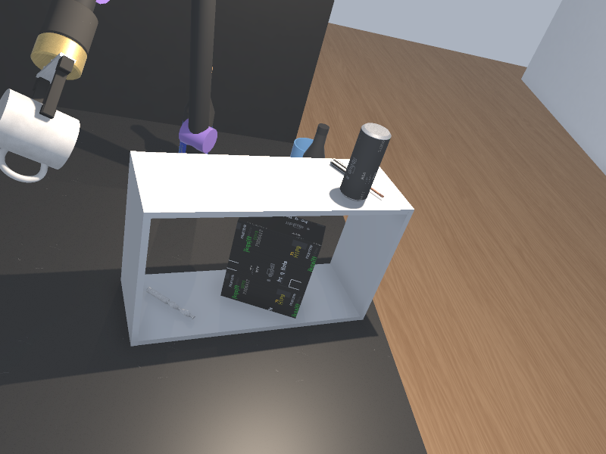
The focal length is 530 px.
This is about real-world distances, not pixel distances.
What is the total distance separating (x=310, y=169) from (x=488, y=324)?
1.738m

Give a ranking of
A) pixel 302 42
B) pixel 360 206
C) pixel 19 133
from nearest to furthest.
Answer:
pixel 19 133 → pixel 360 206 → pixel 302 42

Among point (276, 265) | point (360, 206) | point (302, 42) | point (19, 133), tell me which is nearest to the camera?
point (19, 133)

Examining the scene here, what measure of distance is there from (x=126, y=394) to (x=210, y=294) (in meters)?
0.272

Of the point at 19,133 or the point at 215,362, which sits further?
the point at 215,362

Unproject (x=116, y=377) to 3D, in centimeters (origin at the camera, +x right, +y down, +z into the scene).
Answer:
(-31.5, 25.4, 89.0)

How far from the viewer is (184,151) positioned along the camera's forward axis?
1.369 m

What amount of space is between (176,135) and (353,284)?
29.78 inches

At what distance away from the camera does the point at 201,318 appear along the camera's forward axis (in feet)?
3.365

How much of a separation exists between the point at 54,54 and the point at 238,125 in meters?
1.261

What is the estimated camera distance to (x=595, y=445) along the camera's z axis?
6.590ft

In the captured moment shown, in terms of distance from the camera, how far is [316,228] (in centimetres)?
101.4

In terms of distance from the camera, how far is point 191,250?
1.190 meters

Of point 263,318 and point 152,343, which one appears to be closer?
point 152,343

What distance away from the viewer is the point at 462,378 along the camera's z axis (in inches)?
82.92

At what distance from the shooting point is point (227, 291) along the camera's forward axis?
1076 mm

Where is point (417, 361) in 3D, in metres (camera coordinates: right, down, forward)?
(0.461, 0.541, 2.119)

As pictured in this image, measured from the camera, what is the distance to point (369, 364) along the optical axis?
3.467 ft

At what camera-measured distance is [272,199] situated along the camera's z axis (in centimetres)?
88.6

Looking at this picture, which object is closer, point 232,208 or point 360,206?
point 232,208

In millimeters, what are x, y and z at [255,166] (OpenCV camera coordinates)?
(-86, -111, 958)

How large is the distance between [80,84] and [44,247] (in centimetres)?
96.4

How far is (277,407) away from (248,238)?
0.308 m
